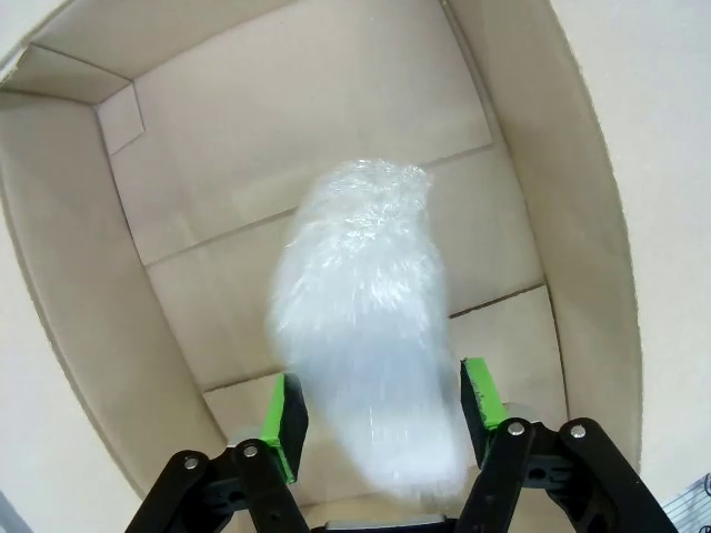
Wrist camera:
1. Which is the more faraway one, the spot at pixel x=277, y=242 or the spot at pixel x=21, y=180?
The spot at pixel x=277, y=242.
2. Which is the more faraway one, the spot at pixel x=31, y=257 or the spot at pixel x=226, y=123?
The spot at pixel x=226, y=123.
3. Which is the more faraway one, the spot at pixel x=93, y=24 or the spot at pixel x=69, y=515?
The spot at pixel x=69, y=515.
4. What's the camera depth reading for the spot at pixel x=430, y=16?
About 20.3 cm.
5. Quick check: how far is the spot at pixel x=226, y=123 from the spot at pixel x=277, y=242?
About 8.1 cm.
